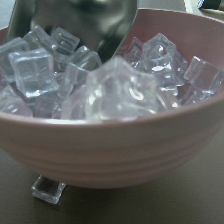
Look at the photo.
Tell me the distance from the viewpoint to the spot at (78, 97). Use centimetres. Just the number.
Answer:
13.2
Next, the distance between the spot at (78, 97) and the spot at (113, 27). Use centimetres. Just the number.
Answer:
9.1
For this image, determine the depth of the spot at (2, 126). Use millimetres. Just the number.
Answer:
92
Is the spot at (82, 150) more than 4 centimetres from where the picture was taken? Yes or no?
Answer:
Yes
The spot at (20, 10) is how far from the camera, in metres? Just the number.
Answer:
0.169
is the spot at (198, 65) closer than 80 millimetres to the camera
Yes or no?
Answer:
No
